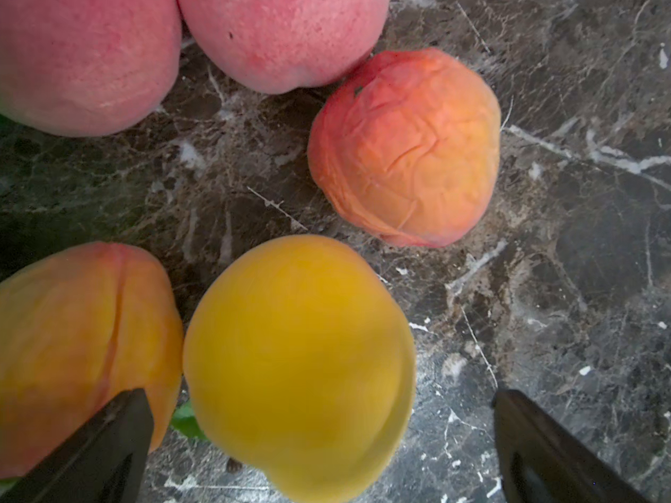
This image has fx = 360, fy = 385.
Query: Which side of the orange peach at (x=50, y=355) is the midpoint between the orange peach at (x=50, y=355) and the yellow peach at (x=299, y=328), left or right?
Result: Right.
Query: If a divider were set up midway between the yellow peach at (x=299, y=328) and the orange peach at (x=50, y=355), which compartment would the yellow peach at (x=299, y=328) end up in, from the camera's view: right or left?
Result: Right.
